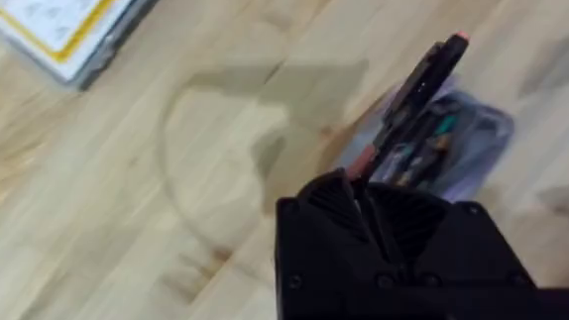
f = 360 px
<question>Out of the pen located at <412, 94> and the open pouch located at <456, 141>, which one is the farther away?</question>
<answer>the open pouch</answer>
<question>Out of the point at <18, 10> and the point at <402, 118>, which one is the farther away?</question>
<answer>the point at <18, 10></answer>
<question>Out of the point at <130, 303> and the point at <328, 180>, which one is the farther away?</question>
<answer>the point at <130, 303></answer>
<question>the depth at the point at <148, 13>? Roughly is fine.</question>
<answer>about 37 centimetres</answer>
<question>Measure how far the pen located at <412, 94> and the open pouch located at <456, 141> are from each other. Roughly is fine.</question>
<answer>about 19 centimetres</answer>
